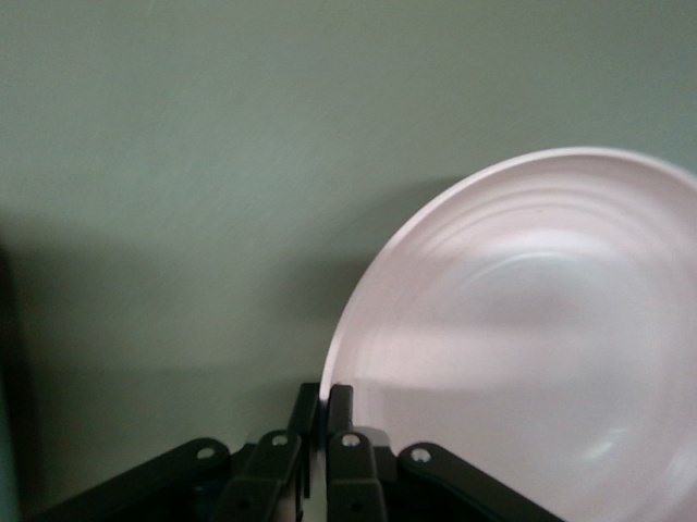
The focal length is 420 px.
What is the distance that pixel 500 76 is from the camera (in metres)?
0.19

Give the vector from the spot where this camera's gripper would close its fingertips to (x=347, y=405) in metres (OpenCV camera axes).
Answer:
(0.009, -0.015, -0.020)

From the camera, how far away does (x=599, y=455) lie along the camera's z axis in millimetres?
192

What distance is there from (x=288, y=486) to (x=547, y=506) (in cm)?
14.9

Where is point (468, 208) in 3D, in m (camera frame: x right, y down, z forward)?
(0.047, -0.023, 0.170)

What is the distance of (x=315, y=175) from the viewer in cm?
19.8

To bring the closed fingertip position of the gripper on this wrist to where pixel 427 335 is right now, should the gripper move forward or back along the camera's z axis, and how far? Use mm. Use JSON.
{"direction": "forward", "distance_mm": 24}

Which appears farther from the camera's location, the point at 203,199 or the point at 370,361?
the point at 203,199

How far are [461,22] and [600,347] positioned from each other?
161 mm

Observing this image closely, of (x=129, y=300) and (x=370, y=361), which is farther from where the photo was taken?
(x=129, y=300)

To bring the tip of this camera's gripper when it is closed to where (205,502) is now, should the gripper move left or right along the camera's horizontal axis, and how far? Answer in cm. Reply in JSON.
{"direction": "left", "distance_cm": 2.7}

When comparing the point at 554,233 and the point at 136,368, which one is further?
the point at 136,368

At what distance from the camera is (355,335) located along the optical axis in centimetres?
17.3

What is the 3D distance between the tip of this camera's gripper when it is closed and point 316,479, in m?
0.05

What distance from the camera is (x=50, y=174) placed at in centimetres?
20.4

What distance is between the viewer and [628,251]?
0.582ft

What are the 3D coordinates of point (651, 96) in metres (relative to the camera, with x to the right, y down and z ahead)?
(0.136, -0.077, 0.189)

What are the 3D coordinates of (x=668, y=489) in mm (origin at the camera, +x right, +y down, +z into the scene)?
(138, 98, 183)

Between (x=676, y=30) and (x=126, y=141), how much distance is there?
10.10 inches

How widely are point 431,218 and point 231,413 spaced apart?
0.14 metres

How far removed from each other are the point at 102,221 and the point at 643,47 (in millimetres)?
264

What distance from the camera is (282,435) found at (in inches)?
4.72

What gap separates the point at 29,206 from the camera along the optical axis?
20.6 centimetres

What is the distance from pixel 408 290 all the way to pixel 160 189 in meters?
0.13

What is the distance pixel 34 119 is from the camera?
20.2cm
